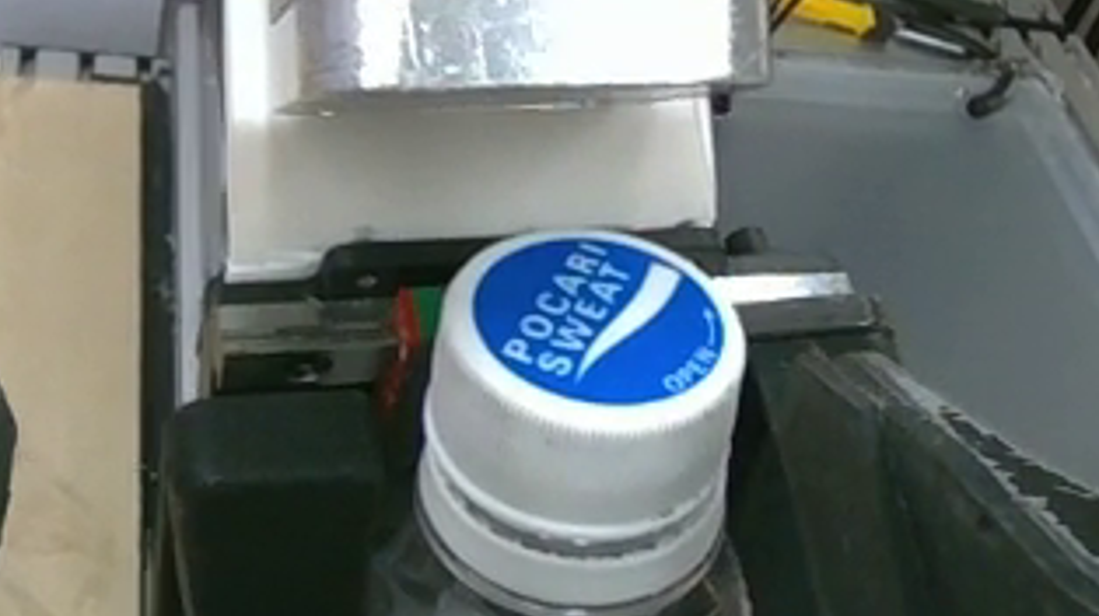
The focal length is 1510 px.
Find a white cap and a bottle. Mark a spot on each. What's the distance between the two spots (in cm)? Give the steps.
White cap: pixel (589, 351), depth ≈ 14.2 cm
Bottle: pixel (561, 603), depth ≈ 15.5 cm
Offset across the image ≈ 2.8 cm
Depth offset = 15.5 − 14.2 = 1.3 cm
Straight-line distance = √(offset across the image² + depth offset²) = √(2.8² + 1.3²) = 3.1 cm
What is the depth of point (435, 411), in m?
0.15
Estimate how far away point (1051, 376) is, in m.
0.77
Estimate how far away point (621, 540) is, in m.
0.15
